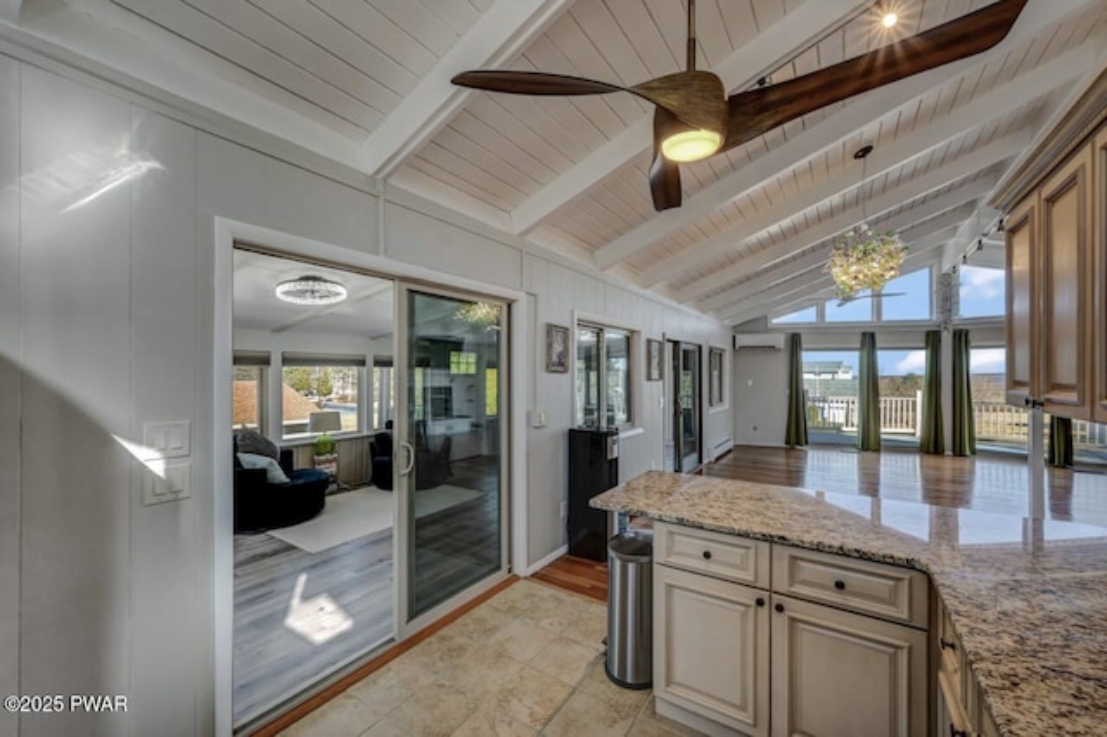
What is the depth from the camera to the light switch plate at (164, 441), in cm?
160.4
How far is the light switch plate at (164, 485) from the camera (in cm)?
160.3
